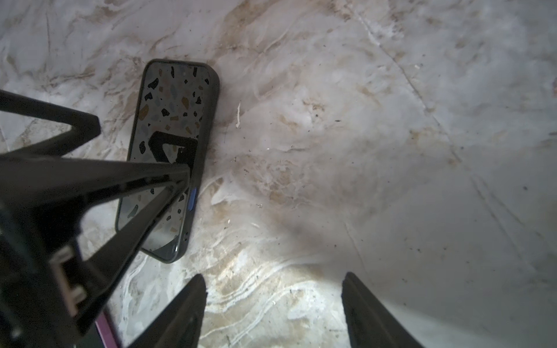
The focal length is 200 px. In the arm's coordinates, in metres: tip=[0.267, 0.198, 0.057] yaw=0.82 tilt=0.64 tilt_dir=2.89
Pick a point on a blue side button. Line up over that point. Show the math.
Blue side button: at (192, 203)
Where the gripper would land: (293, 256)
Error right in the image: about -0.079 m
Error up in the image: about 0.033 m
Image right, in the arm's axes = (cos(yaw), sin(yaw)) = (cos(0.82), sin(0.82)) = (0.682, 0.731)
Image up, in the arm's axes = (-sin(yaw), cos(yaw)) = (-0.731, 0.682)
Move = error right * image right + error up * image up = -0.079 * (0.682, 0.731) + 0.033 * (-0.731, 0.682) = (-0.078, -0.035) m
Goal = tip + move = (0.267, 0.198) + (-0.078, -0.035) = (0.189, 0.163) m
Distance to move = sqrt((-0.078)^2 + (-0.035)^2) = 0.085 m
Lined up to begin with (within 0.02 m)? 0.085 >= 0.02, so no
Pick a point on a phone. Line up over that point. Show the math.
Phone: at (180, 86)
Where the gripper would land: (293, 256)
Error right in the image: about -0.086 m
Error up in the image: about 0.120 m
Image right, in the arm's axes = (cos(yaw), sin(yaw)) = (cos(0.82), sin(0.82)) = (0.682, 0.731)
Image up, in the arm's axes = (-sin(yaw), cos(yaw)) = (-0.731, 0.682)
Move = error right * image right + error up * image up = -0.086 * (0.682, 0.731) + 0.120 * (-0.731, 0.682) = (-0.146, 0.019) m
Goal = tip + move = (0.267, 0.198) + (-0.146, 0.019) = (0.121, 0.217) m
Distance to move = sqrt((-0.146)^2 + 0.019^2) = 0.147 m
Lined up to begin with (within 0.02 m)? 0.147 >= 0.02, so no
